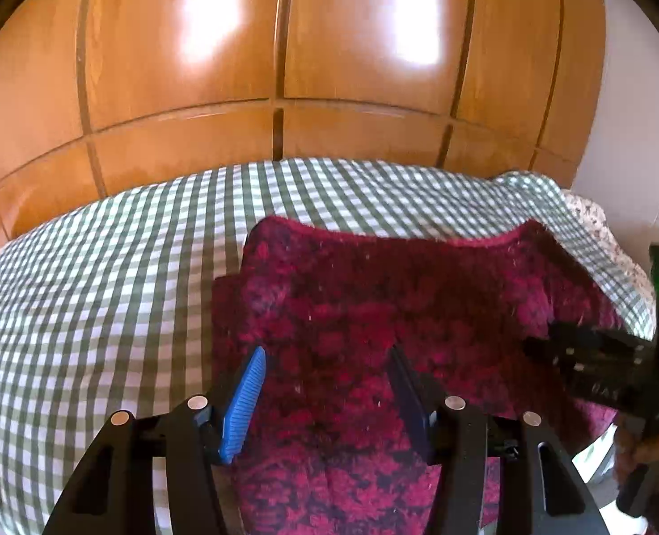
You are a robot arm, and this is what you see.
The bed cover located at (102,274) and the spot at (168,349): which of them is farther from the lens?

the bed cover located at (102,274)

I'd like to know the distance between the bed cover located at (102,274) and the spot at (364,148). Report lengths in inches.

21.0 inches

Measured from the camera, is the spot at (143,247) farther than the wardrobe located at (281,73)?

no

